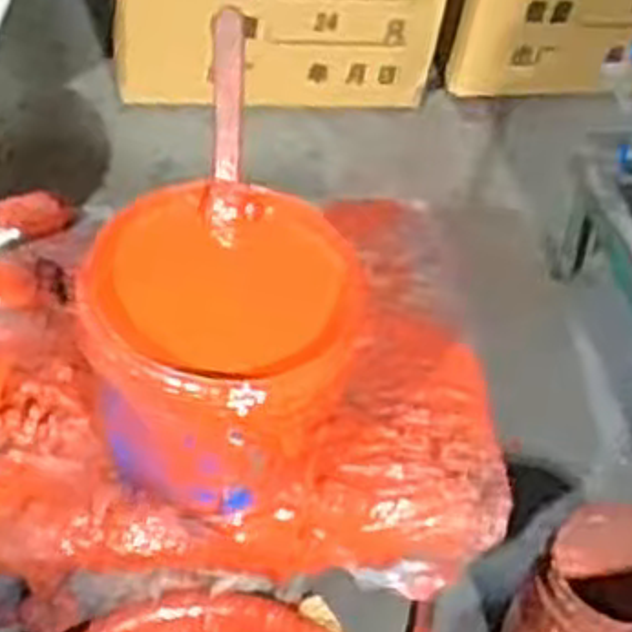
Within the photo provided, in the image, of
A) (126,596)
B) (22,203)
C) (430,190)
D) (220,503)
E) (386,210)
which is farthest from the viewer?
(430,190)

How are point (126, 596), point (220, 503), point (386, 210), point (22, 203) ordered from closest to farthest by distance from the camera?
point (220, 503)
point (126, 596)
point (22, 203)
point (386, 210)

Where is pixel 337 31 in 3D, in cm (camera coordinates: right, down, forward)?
(1.7, -25.2, 115.7)

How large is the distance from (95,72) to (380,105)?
0.279 meters

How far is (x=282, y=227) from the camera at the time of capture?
2.210 ft

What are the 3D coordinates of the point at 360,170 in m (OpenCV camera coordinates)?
(0.041, -0.134, 1.196)

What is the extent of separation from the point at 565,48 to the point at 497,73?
0.065 meters

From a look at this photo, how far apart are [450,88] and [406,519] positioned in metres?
0.638

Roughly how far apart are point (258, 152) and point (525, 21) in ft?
0.891

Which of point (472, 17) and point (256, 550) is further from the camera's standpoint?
point (472, 17)

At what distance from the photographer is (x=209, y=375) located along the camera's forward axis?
611mm

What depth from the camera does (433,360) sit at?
0.779 metres

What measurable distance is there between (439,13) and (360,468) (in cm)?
56.4

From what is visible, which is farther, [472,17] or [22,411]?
[472,17]

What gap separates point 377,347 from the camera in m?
0.783

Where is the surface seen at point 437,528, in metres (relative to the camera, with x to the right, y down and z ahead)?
(0.070, 0.122, 0.720)

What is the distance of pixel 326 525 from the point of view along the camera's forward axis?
702 mm

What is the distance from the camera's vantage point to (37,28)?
122.5 centimetres

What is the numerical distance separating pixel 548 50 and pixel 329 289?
2.105ft

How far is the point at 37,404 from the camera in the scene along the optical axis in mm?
718

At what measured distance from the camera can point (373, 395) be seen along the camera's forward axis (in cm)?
76.3

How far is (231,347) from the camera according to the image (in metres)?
0.636

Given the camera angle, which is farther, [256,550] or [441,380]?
[441,380]
